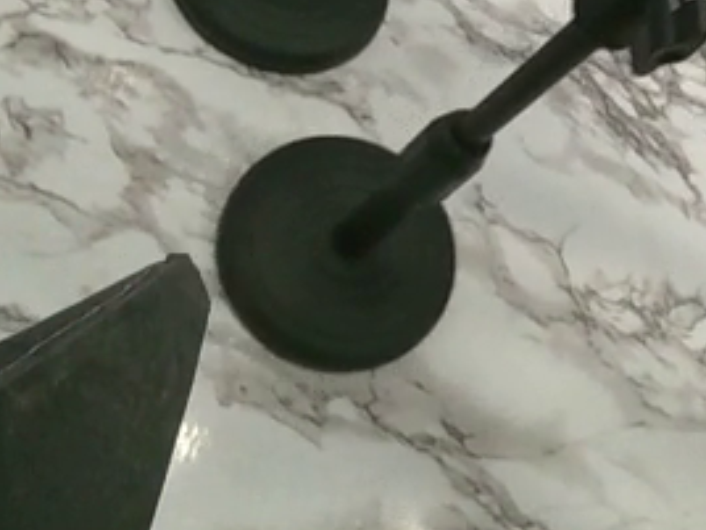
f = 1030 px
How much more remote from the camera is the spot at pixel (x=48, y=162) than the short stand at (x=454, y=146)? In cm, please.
11.3 centimeters
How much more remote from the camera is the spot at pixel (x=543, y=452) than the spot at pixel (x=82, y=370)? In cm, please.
36.8 centimeters
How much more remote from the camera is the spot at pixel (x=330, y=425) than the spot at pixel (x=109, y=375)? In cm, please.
33.7 centimeters
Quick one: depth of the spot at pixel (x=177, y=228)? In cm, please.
47.0 centimeters
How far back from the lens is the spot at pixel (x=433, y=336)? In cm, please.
49.0 centimeters
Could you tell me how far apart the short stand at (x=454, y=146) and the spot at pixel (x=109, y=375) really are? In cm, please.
23.7 centimeters
